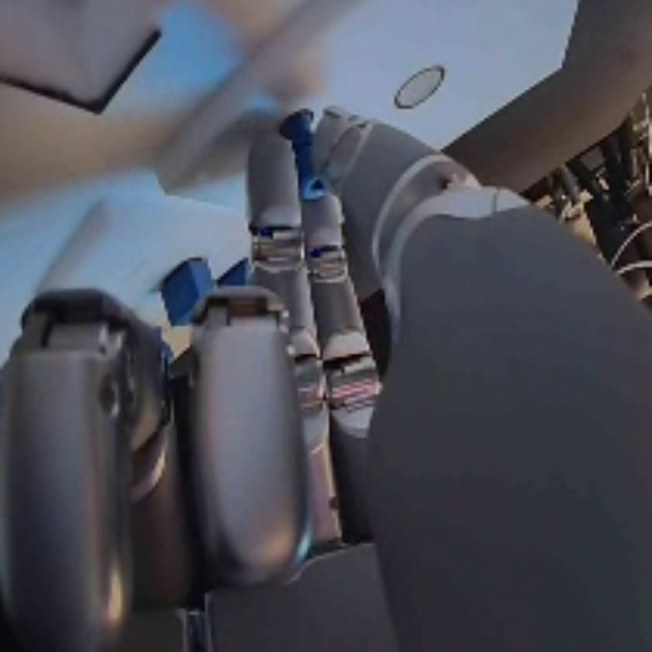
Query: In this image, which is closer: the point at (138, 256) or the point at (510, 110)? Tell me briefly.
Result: Going with the point at (138, 256).
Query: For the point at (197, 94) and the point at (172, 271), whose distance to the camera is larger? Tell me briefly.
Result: Farther: the point at (172, 271)
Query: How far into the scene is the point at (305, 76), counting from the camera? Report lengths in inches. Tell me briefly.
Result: That's 4.3 inches.
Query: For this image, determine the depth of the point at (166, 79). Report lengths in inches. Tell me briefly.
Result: About 3.7 inches from the camera.
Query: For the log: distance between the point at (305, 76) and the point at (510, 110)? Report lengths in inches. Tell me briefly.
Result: roughly 7.2 inches
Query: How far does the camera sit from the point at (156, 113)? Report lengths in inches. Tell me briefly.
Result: 4.0 inches or so.
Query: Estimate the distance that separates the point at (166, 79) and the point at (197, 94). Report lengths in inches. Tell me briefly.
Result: The distance is about 0.5 inches.
